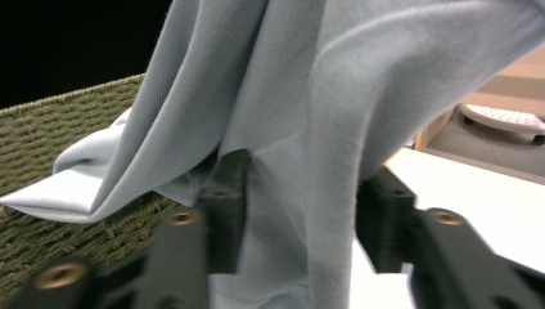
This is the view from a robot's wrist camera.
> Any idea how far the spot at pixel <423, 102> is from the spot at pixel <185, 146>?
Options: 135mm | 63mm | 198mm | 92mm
92mm
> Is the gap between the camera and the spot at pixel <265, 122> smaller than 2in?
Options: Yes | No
No
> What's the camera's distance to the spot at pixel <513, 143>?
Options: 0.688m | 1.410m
1.410m
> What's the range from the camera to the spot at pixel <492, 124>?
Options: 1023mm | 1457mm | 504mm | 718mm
1457mm
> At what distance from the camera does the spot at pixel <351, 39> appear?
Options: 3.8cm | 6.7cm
6.7cm
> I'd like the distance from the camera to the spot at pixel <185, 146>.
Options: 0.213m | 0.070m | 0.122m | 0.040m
0.122m
